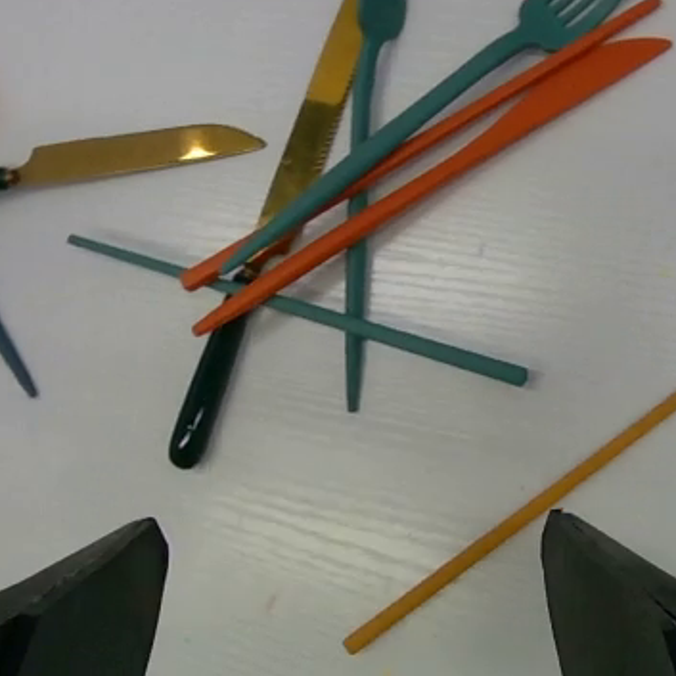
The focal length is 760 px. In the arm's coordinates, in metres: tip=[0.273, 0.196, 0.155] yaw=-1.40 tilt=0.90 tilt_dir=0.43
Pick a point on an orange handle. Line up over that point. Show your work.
Orange handle: pixel (615, 58)
Going straight down, the gripper lands at: (479, 481)
Error right in the picture: about 0.048 m
Error up in the picture: about 0.140 m
Picture right, in the arm's axes = (cos(yaw), sin(yaw)) = (cos(-1.40), sin(-1.40)) = (0.170, -0.985)
Picture up, in the arm's axes = (-sin(yaw), cos(yaw)) = (0.985, 0.170)
Move = error right * picture right + error up * picture up = 0.048 * (0.170, -0.985) + 0.140 * (0.985, 0.170) = (0.146, -0.023) m
Goal = tip + move = (0.273, 0.196) + (0.146, -0.023) = (0.419, 0.173) m
Distance to move = sqrt(0.146^2 + (-0.023)^2) = 0.148 m
Lined up before the move (within 0.02 m)? 0.148 >= 0.02, so no
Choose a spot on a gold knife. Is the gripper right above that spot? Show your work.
Gold knife: pixel (121, 154)
Going straight down, the gripper lands at: (479, 481)
Error right in the picture: about -0.143 m
Error up in the picture: about 0.132 m
Picture right, in the arm's axes = (cos(yaw), sin(yaw)) = (cos(-1.40), sin(-1.40)) = (0.170, -0.985)
Picture up, in the arm's axes = (-sin(yaw), cos(yaw)) = (0.985, 0.170)
Move = error right * picture right + error up * picture up = -0.143 * (0.170, -0.985) + 0.132 * (0.985, 0.170) = (0.106, 0.163) m
Goal = tip + move = (0.273, 0.196) + (0.106, 0.163) = (0.379, 0.359) m
Distance to move = sqrt(0.106^2 + 0.163^2) = 0.194 m
Lined up (within 0.02 m)? 0.194 >= 0.02, so no
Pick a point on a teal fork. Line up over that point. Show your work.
Teal fork: pixel (573, 0)
Going straight down, the gripper lands at: (479, 481)
Error right in the picture: about 0.036 m
Error up in the picture: about 0.161 m
Picture right, in the arm's axes = (cos(yaw), sin(yaw)) = (cos(-1.40), sin(-1.40)) = (0.170, -0.985)
Picture up, in the arm's axes = (-sin(yaw), cos(yaw)) = (0.985, 0.170)
Move = error right * picture right + error up * picture up = 0.036 * (0.170, -0.985) + 0.161 * (0.985, 0.170) = (0.165, -0.008) m
Goal = tip + move = (0.273, 0.196) + (0.165, -0.008) = (0.438, 0.188) m
Distance to move = sqrt(0.165^2 + (-0.008)^2) = 0.165 m
Lined up before the move (within 0.02 m)? 0.165 >= 0.02, so no
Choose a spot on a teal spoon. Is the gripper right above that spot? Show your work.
Teal spoon: pixel (389, 10)
Going straight down, the gripper lands at: (479, 481)
Error right in the picture: about -0.027 m
Error up in the picture: about 0.166 m
Picture right, in the arm's axes = (cos(yaw), sin(yaw)) = (cos(-1.40), sin(-1.40)) = (0.170, -0.985)
Picture up, in the arm's axes = (-sin(yaw), cos(yaw)) = (0.985, 0.170)
Move = error right * picture right + error up * picture up = -0.027 * (0.170, -0.985) + 0.166 * (0.985, 0.170) = (0.159, 0.055) m
Goal = tip + move = (0.273, 0.196) + (0.159, 0.055) = (0.432, 0.251) m
Distance to move = sqrt(0.159^2 + 0.055^2) = 0.168 m
Lined up (within 0.02 m)? 0.168 >= 0.02, so no
